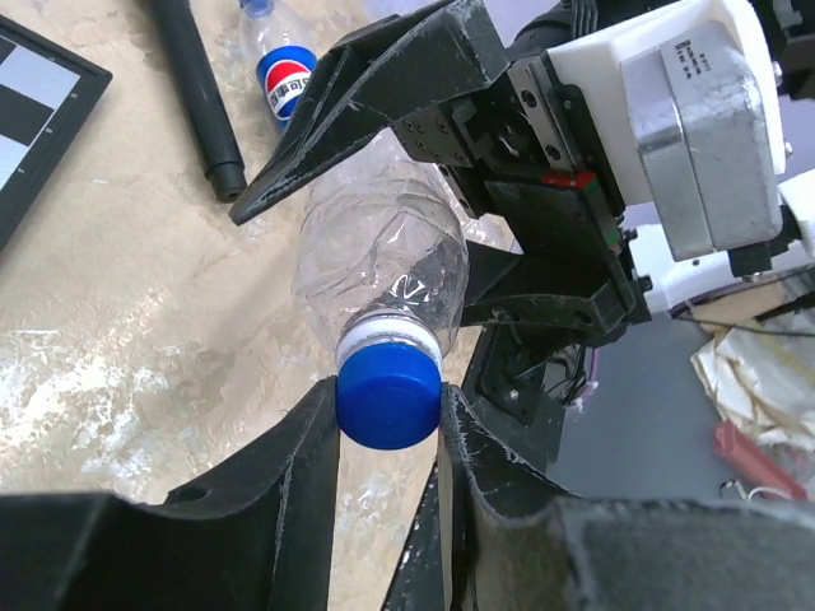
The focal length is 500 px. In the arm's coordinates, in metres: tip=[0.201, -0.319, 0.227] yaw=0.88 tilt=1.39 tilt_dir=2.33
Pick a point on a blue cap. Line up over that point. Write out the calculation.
Blue cap: at (389, 382)
Going straight down, the gripper lands at: (388, 391)
Offset right in the picture ≈ -0.011 m
Offset up in the picture ≈ -0.006 m
Picture right, in the arm's axes = (cos(yaw), sin(yaw)) = (cos(0.88), sin(0.88)) = (0.637, 0.771)
Picture up, in the arm's axes = (-sin(yaw), cos(yaw)) = (-0.771, 0.637)
Move = offset right × picture right + offset up × picture up = -0.011 × (0.637, 0.771) + (-0.006) × (-0.771, 0.637) = (-0.002, -0.012) m
Target = tip + move = (0.201, -0.319) + (-0.002, -0.012) = (0.199, -0.331) m
Distance to move = √((-0.002)² + (-0.012)²) = 0.012 m
Already lined up (within 0.02 m)? 0.012 < 0.02, so yes
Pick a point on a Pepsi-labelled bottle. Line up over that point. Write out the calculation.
Pepsi-labelled bottle: at (275, 37)
Going straight down, the gripper lands at: (388, 391)
Offset right in the picture ≈ -0.027 m
Offset up in the picture ≈ 0.379 m
Picture right, in the arm's axes = (cos(yaw), sin(yaw)) = (cos(0.88), sin(0.88)) = (0.637, 0.771)
Picture up, in the arm's axes = (-sin(yaw), cos(yaw)) = (-0.771, 0.637)
Move = offset right × picture right + offset up × picture up = -0.027 × (0.637, 0.771) + 0.379 × (-0.771, 0.637) = (-0.309, 0.221) m
Target = tip + move = (0.201, -0.319) + (-0.309, 0.221) = (-0.108, -0.098) m
Distance to move = √((-0.309)² + 0.221²) = 0.380 m
Already lined up (within 0.02 m)? 0.380 ≥ 0.02, so no
